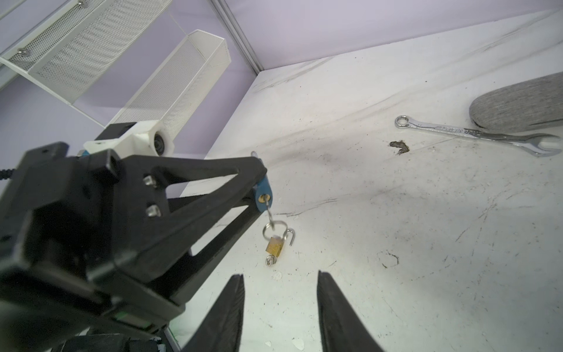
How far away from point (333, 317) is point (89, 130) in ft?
1.981

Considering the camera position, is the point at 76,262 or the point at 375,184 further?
the point at 375,184

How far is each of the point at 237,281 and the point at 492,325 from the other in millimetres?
262

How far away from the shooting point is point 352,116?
1.335 ft

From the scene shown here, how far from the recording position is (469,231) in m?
0.230

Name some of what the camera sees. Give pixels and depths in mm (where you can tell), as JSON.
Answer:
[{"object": "small brass lock", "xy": [275, 245], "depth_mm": 335}, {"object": "ring", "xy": [274, 226]}]

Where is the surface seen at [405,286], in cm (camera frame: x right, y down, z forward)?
(15.1, 12.9, 23.3)

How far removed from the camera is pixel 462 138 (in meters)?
0.283

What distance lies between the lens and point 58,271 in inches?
2.70

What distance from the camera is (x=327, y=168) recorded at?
37.2 cm

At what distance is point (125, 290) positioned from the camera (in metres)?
0.081

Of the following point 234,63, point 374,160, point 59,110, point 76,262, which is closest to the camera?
point 76,262

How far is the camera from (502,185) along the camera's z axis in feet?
0.773

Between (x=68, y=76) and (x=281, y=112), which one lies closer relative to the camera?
(x=68, y=76)

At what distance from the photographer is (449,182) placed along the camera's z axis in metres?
0.264

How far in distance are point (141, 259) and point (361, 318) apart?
260 mm

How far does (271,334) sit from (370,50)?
0.582 meters

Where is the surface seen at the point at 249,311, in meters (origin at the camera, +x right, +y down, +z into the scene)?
(-0.044, 0.207, 0.309)
